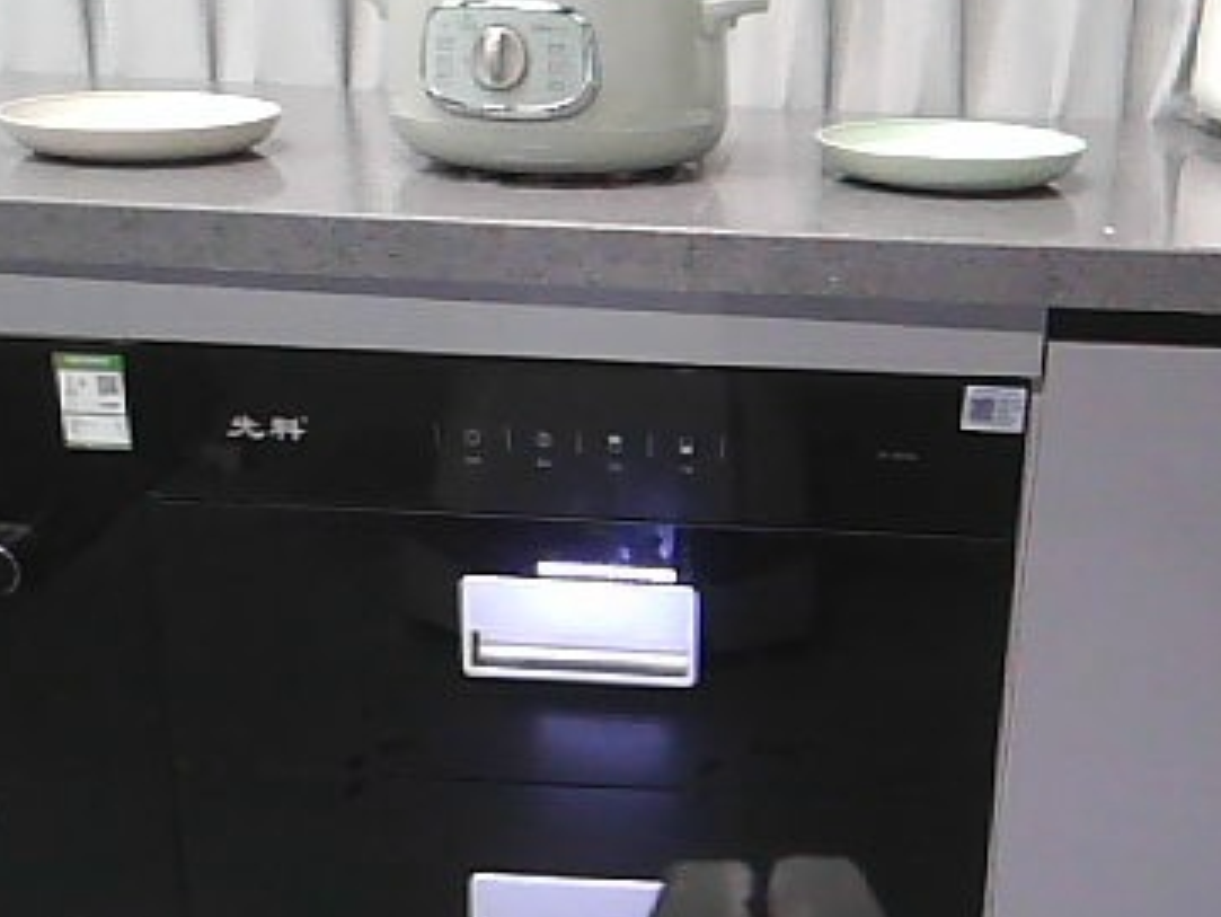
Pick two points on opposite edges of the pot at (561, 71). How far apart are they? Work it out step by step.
Physical size ≈ 23.4 cm
Opposite edges: (388, 67), (726, 75)
Size in pixels = sqrt((726 - 388)^2 + (75 - 67)^2) = 338 px
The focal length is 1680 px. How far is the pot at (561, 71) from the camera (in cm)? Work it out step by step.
Distance = focal length * physical size / size in pixels = 1680 * 23.4 / 338 = 116.3 cm
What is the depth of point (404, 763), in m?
1.208
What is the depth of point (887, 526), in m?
1.116
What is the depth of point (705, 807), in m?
1.208
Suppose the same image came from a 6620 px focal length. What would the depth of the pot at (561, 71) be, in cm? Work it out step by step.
Distance = focal length * physical size / size in pixels = 6620 * 23.4 / 338 = 458.3 cm
